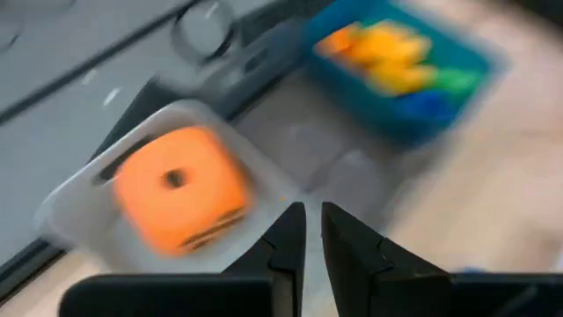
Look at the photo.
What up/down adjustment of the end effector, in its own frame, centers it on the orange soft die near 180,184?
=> 1.2 in down
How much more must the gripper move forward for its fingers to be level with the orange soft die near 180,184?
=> 3.5 in
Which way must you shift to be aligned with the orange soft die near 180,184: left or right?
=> left
